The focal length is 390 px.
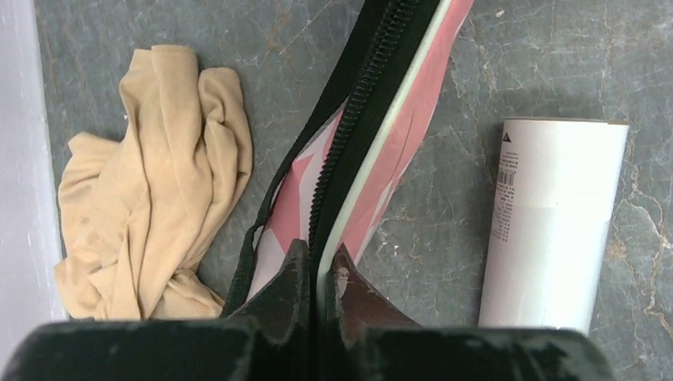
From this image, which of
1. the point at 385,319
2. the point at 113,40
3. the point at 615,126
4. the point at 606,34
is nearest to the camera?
the point at 385,319

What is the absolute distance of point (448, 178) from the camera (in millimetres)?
302

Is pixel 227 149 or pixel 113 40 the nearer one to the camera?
pixel 227 149

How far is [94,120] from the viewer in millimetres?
420

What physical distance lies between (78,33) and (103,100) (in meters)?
0.075

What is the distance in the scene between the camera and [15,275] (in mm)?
455

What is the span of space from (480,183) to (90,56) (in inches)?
16.07

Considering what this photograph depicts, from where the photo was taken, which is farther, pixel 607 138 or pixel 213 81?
pixel 213 81

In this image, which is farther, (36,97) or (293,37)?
(36,97)

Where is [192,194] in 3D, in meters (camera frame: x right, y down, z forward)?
(-0.125, 0.004, 0.337)

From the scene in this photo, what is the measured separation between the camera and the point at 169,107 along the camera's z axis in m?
0.328

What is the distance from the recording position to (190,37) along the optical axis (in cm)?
36.1

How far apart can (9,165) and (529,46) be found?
1.778 ft

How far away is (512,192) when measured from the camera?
0.237m

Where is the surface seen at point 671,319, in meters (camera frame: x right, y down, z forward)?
(0.225, 0.087, 0.267)

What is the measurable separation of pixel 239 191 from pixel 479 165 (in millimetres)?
203

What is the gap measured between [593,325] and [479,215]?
110 mm

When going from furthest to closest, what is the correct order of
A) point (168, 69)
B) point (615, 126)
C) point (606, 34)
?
point (168, 69)
point (606, 34)
point (615, 126)

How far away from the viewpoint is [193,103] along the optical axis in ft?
1.094

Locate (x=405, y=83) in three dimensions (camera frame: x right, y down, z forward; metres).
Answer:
(0.018, -0.028, 0.106)

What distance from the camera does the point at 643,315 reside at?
27.2 cm

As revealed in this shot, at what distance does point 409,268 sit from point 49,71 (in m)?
0.445

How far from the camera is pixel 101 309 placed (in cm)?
39.9
